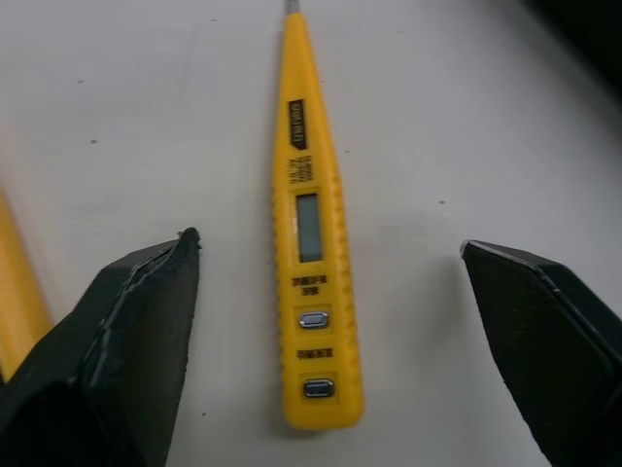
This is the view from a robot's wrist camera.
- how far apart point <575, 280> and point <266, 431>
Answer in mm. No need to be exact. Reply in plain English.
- They're about 73 millimeters apart.
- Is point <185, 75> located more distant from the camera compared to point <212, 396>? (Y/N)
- Y
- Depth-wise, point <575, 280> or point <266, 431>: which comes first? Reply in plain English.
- The nearer one is point <575, 280>.
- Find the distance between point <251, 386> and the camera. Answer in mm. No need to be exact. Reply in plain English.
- That's 92 millimeters.
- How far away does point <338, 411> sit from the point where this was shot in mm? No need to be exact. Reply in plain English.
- Point <338, 411> sits about 84 millimeters away.
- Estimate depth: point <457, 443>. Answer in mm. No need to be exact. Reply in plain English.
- Close to 90 millimeters.
